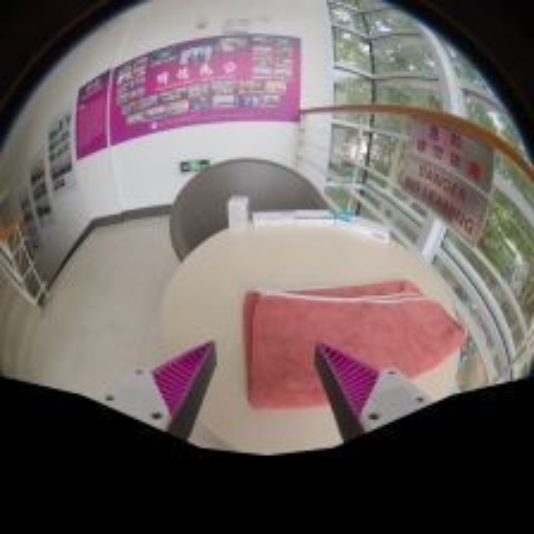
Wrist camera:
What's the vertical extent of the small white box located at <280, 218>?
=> 2.1 centimeters
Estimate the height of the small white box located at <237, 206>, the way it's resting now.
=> 7.3 centimeters
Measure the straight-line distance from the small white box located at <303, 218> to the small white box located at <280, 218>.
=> 6.3 centimeters
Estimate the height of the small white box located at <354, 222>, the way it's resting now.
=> 2.4 centimeters
